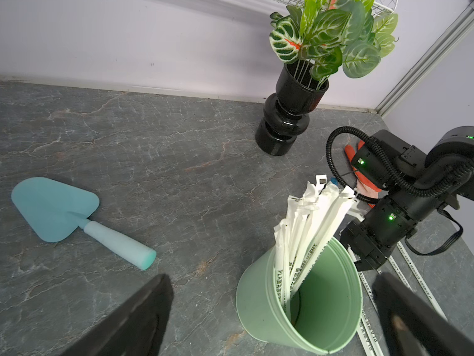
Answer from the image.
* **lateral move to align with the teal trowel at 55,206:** Left 29.9 cm.
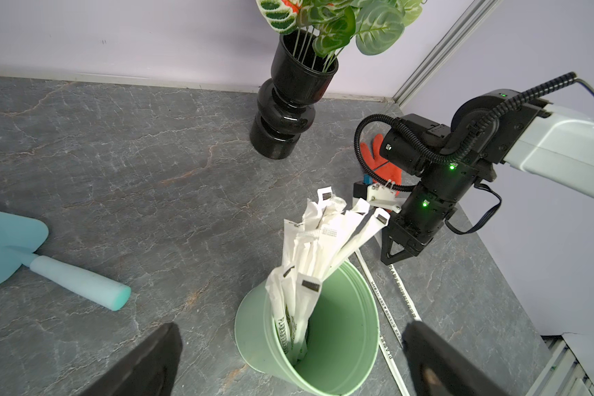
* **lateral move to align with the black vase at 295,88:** Right 1.1 cm.
